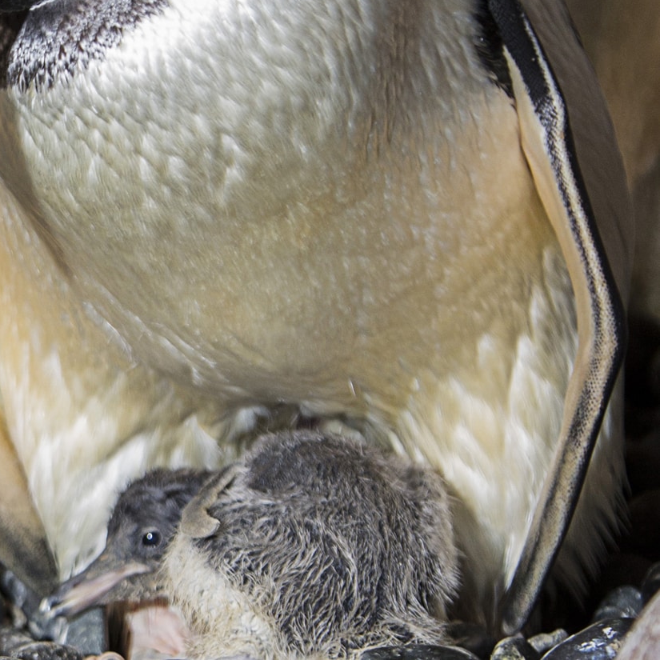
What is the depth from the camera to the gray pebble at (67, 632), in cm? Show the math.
Edges: (30, 630), (106, 626)
Physical size across the view ≈ 2.3 cm
Size in pixels = √((106 - 30)² + (630 - 626)²) = 76 px
Focal length ≈ 4370 px
Depth = focal length × physical size / size in pixels = 4370 × 2.3 / 76 = 132.2 cm
